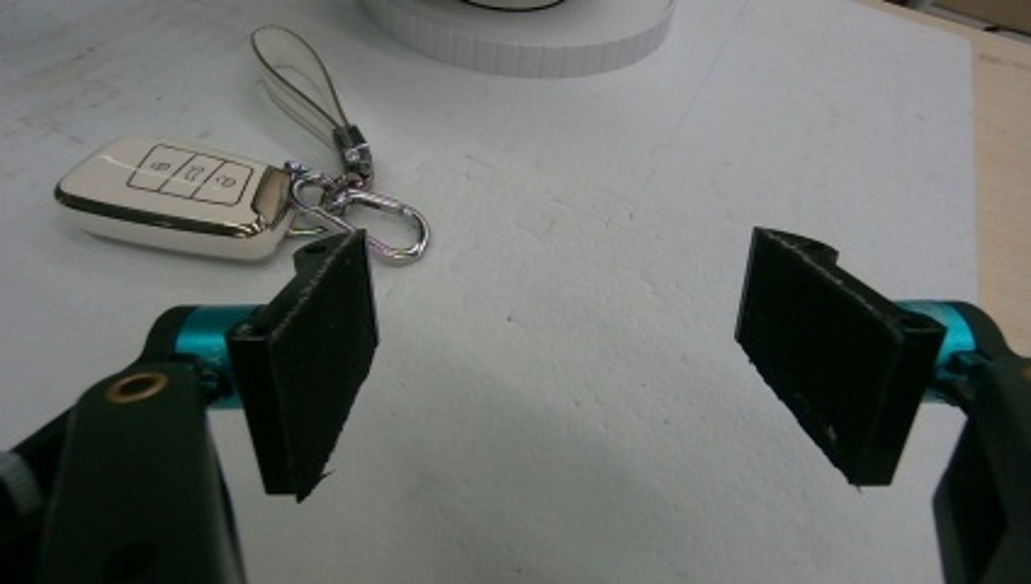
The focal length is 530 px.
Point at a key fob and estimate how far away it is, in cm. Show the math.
Position in the image: (176, 195)
Edges: (69, 174), (291, 219)
Size in pixels = √((291 - 69)² + (219 - 174)²) = 227 px
Real size ≈ 6.4 cm
Distance from the camera = focal length · real size / size in pixels = 530 · 6.4 / 227 = 14.9 cm
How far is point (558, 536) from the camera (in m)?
0.123
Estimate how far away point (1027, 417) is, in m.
0.060
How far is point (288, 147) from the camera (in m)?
0.195
